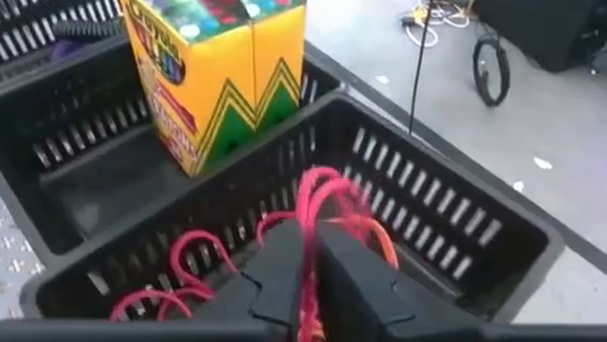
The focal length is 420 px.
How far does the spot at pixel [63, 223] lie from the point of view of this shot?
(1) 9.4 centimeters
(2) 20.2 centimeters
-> (2)
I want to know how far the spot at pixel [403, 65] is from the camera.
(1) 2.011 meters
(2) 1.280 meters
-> (1)
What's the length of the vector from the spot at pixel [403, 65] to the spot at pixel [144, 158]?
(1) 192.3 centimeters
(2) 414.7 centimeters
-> (1)
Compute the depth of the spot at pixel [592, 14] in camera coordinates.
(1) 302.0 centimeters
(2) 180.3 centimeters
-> (2)
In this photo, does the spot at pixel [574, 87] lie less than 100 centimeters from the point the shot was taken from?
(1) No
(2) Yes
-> (1)
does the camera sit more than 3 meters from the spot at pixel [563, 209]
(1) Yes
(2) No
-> (2)
